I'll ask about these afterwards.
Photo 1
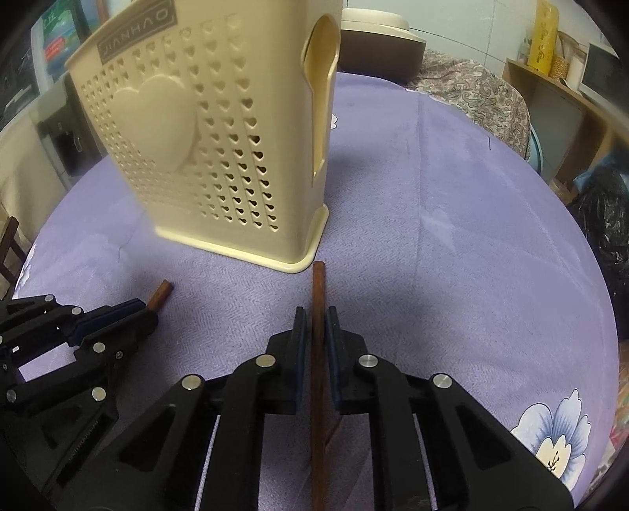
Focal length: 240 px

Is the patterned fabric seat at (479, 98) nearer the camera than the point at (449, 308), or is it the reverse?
The point at (449, 308).
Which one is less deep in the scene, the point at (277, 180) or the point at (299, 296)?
The point at (277, 180).
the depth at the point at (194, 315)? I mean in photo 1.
12.9 centimeters.
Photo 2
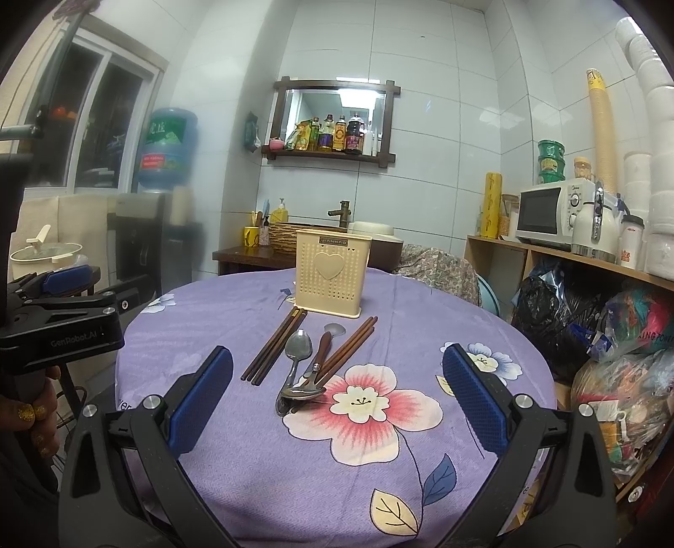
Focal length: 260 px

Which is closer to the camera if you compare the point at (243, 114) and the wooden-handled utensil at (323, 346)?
The wooden-handled utensil at (323, 346).
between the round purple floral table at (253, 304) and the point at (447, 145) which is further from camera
The point at (447, 145).
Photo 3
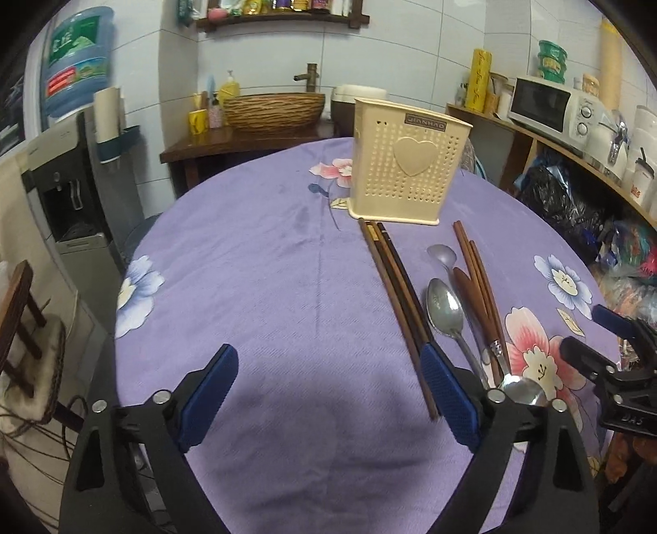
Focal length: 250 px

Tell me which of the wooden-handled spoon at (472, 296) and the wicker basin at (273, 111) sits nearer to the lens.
The wooden-handled spoon.
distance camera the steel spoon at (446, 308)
20.1 centimeters.
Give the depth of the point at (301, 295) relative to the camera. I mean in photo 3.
22.2 centimeters.
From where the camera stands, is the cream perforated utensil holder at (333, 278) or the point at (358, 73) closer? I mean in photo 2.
The cream perforated utensil holder at (333, 278).
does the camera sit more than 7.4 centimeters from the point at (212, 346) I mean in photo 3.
Yes.
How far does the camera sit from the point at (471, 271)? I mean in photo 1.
14.3 centimeters.
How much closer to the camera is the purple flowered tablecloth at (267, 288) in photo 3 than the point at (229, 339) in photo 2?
12.6 centimeters.
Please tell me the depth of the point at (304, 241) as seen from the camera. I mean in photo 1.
13.6 centimeters.
